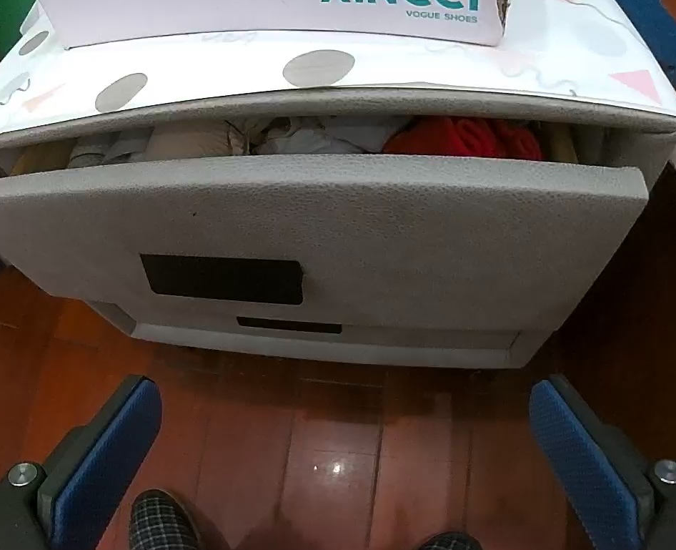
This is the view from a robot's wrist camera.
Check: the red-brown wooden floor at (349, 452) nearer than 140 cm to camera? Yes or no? Yes
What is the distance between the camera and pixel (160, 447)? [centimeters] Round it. Approx. 60 cm
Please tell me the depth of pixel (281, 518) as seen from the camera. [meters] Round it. Approx. 0.55 m
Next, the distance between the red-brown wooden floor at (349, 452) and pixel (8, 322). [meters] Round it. Approx. 0.71 m
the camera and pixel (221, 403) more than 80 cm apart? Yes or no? No
